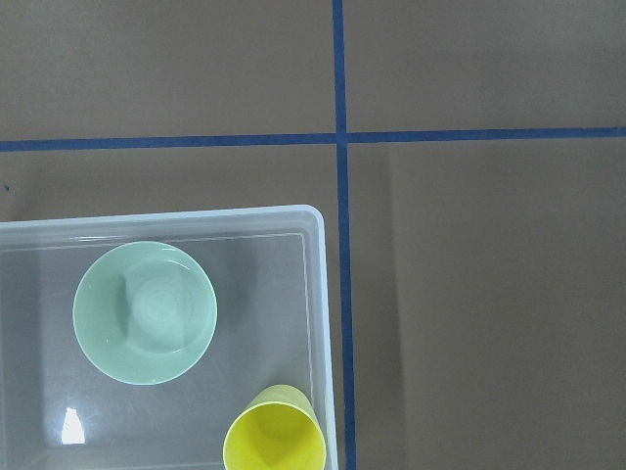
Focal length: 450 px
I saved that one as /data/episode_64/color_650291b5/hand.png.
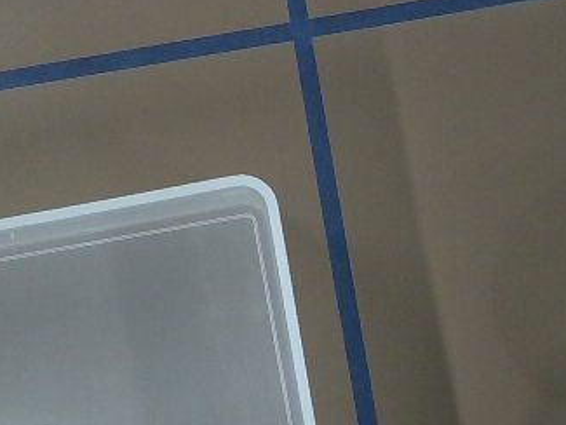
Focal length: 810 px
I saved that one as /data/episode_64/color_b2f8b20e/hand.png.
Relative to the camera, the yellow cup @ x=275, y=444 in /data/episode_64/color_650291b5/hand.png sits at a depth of 410 mm.
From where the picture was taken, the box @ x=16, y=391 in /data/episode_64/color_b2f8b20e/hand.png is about 424 mm away.
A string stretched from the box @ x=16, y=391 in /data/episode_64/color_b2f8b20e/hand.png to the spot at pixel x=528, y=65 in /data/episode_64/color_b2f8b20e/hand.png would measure 313 mm.
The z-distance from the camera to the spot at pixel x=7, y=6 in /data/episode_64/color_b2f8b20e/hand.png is 423 mm.
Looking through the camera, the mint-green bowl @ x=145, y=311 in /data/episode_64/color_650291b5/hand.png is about 423 mm away.
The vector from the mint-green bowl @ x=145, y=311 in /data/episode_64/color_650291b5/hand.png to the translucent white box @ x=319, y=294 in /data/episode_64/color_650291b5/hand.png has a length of 184 mm.
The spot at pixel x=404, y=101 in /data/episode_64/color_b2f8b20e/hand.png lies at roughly 420 mm from the camera.
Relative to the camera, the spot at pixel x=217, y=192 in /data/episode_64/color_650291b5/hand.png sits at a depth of 428 mm.
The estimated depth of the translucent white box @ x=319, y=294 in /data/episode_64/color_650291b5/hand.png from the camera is 339 mm.
